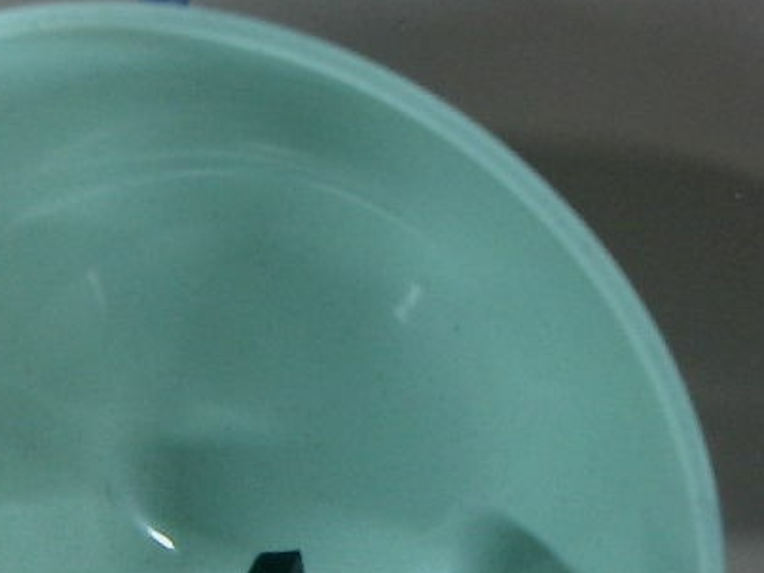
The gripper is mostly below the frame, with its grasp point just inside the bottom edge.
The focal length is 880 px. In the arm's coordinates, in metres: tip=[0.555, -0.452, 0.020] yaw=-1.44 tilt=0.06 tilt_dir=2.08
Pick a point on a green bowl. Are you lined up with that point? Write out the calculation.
Green bowl: pixel (230, 300)
Spot straight below the gripper: (565, 548)
Error right in the picture ≈ -0.064 m
Error up in the picture ≈ 0.048 m
Picture right, in the arm's axes = (cos(yaw), sin(yaw)) = (cos(-1.44), sin(-1.44)) = (0.130, -0.991)
Picture up, in the arm's axes = (-sin(yaw), cos(yaw)) = (0.991, 0.130)
Move = error right * picture right + error up * picture up = -0.064 * (0.130, -0.991) + 0.048 * (0.991, 0.130) = (0.039, 0.070) m
New position = tip + move = (0.555, -0.452) + (0.039, 0.070) = (0.594, -0.382) m
Distance to move = sqrt(0.039^2 + 0.070^2) = 0.080 m
Lined up (within 0.02 m)? 0.080 >= 0.02, so no
